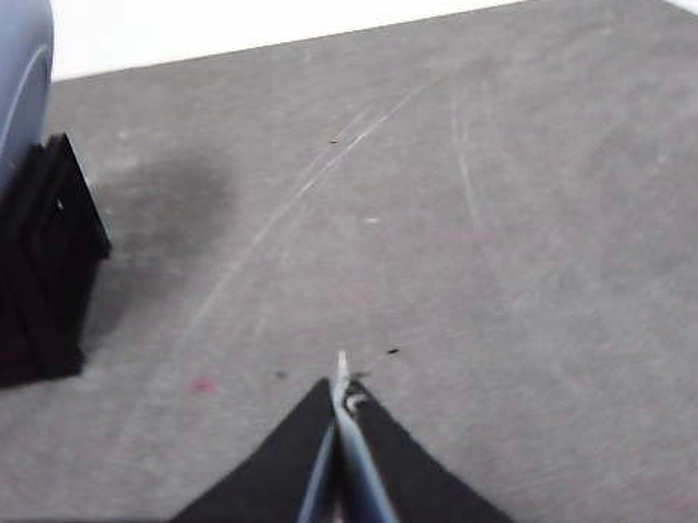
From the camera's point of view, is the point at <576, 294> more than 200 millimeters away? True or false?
true
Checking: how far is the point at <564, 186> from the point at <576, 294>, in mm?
108 millimeters
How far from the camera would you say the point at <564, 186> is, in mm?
415 millimeters
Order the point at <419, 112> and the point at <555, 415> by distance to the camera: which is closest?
the point at <555, 415>
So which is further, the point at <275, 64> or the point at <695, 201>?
the point at <275, 64>
